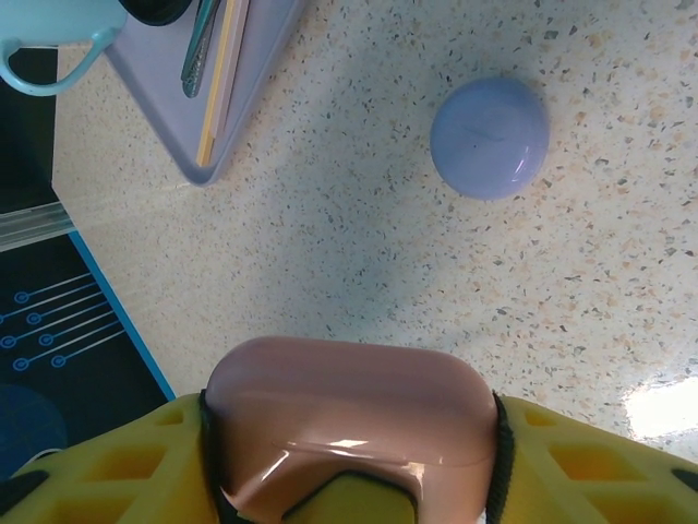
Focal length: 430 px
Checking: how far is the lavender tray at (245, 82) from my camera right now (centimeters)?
27.2 centimetres
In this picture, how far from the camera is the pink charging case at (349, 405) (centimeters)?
7.5 centimetres
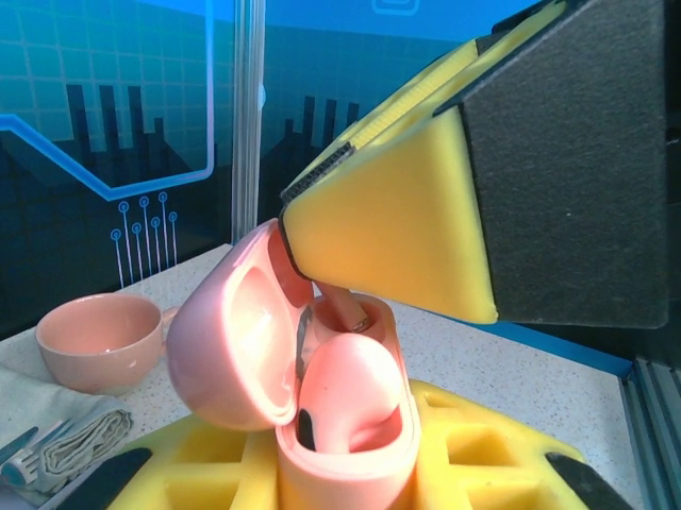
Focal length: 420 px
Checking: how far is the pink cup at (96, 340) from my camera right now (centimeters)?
47.3 centimetres
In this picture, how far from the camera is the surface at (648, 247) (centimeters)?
6.4 centimetres
